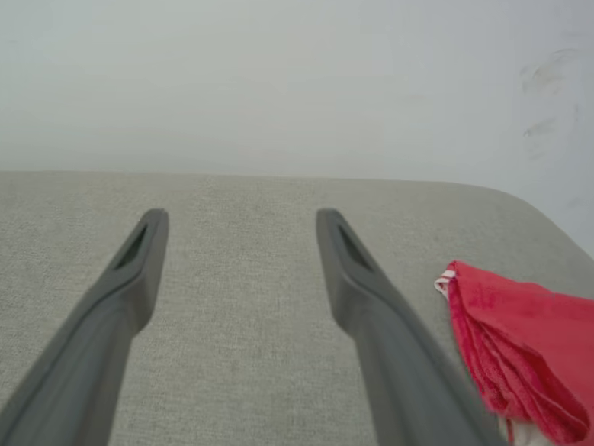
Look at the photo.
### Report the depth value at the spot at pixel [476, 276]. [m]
The distance between the lens and the spot at pixel [476, 276] is 0.326 m.

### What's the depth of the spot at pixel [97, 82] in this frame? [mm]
The spot at pixel [97, 82] sits 567 mm from the camera.

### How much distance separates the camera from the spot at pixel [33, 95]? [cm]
The camera is separated from the spot at pixel [33, 95] by 57.1 cm.

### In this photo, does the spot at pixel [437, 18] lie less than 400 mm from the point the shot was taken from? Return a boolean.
False

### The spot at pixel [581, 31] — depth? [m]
From the lens, the spot at pixel [581, 31] is about 0.573 m away.

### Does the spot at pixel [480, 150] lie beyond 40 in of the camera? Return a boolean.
False

